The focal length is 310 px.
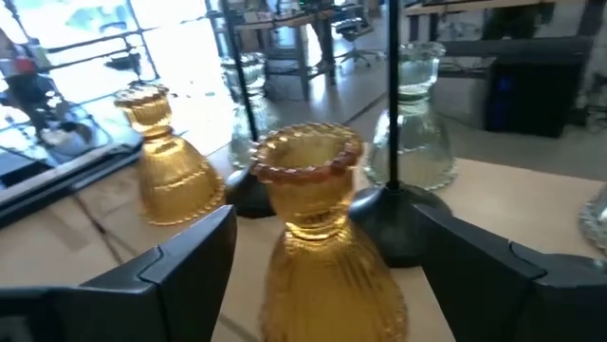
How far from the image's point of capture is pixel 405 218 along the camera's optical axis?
16.7cm

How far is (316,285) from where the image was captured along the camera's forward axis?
0.117m

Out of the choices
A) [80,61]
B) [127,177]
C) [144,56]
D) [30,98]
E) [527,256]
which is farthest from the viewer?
[144,56]

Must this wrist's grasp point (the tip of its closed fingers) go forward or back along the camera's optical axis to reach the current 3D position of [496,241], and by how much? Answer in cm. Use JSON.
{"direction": "back", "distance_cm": 3.3}

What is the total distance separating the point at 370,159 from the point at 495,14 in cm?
288.6

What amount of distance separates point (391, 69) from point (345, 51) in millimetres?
4395

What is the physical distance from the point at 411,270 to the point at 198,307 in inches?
4.68

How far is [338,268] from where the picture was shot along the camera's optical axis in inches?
4.58

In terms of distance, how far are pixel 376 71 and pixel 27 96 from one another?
3.882 m

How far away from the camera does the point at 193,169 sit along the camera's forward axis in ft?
0.763

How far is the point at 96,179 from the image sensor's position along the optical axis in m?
0.640

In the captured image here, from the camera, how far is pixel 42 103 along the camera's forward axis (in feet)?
10.490

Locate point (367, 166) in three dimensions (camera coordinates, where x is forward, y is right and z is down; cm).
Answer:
(22.4, 4.8, -0.1)

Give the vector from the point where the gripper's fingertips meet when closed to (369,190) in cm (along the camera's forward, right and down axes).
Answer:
(9.3, 3.4, -0.4)

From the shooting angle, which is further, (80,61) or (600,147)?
(80,61)

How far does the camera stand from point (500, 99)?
2.110 meters

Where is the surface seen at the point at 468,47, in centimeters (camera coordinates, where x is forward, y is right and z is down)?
(233.7, 127.8, -92.7)

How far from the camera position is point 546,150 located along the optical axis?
1911 mm

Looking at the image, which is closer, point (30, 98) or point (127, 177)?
point (127, 177)

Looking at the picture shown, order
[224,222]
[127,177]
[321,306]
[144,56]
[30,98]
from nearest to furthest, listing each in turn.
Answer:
[224,222] < [321,306] < [127,177] < [30,98] < [144,56]

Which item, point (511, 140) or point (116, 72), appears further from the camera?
point (116, 72)

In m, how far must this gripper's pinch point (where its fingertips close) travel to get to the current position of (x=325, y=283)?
0.026

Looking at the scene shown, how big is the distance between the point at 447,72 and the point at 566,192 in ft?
9.375

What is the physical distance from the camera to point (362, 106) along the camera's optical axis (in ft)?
9.802

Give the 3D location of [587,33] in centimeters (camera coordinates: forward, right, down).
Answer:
(202.7, 190.5, -89.1)

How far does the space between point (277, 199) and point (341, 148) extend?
0.027 metres

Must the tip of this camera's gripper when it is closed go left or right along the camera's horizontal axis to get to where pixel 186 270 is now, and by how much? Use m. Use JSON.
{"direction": "left", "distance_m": 0.036}
